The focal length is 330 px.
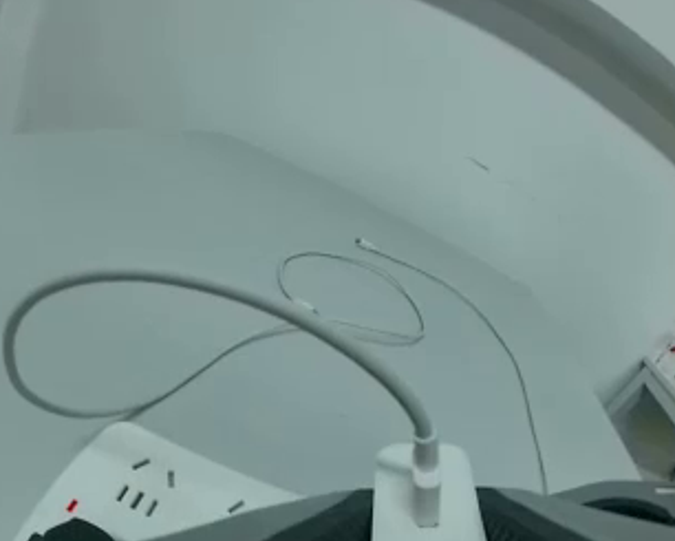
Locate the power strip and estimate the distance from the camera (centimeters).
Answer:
[140, 493], 10.6 centimeters

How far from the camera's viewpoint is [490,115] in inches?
33.37

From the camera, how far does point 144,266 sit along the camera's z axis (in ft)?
0.95

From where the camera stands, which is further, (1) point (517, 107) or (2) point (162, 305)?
(1) point (517, 107)

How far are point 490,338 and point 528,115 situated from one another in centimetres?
73.1

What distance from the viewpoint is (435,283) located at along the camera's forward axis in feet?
1.77

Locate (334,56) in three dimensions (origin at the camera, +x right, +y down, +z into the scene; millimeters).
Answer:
(-34, -634, 947)

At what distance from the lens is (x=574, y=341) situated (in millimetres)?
900

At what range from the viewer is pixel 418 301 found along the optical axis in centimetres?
44.3

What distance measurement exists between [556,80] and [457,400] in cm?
95.7

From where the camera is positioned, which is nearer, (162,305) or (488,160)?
(162,305)

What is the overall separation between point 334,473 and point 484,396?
0.19m

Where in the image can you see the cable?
(162, 279)

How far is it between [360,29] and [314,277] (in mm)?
881

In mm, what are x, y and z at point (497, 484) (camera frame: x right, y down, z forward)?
(111, 156, 190)

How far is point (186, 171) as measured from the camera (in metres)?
0.56

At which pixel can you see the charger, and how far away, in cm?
[429,526], 7.5 cm

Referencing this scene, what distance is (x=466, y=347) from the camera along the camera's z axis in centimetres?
37.2

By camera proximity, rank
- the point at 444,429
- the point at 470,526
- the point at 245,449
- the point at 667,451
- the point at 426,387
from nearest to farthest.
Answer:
1. the point at 470,526
2. the point at 245,449
3. the point at 444,429
4. the point at 426,387
5. the point at 667,451

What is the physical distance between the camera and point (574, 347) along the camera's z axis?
0.91 metres
